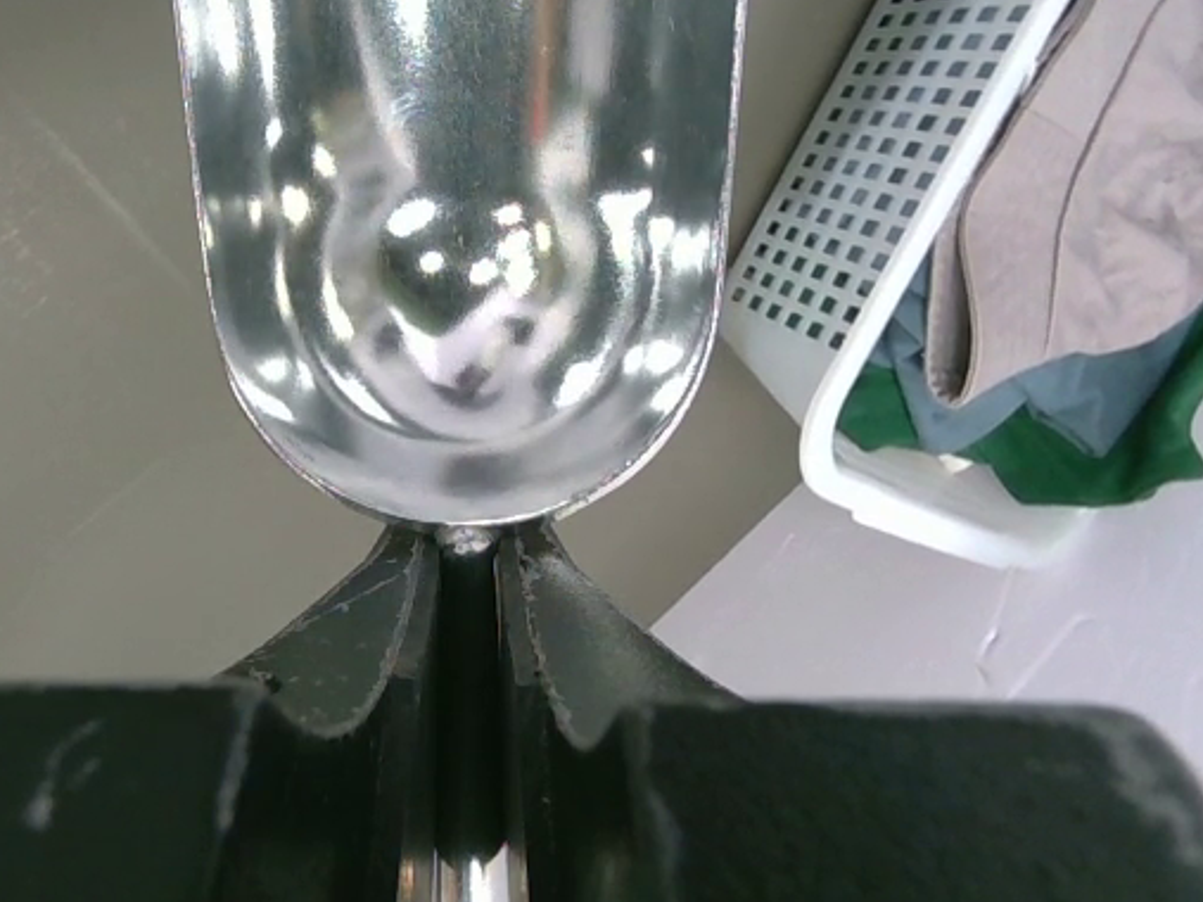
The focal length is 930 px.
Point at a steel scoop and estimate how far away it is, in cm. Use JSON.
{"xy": [461, 15], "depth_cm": 9.8}
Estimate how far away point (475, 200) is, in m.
0.105
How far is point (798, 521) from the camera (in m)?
0.536
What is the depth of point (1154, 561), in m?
0.451
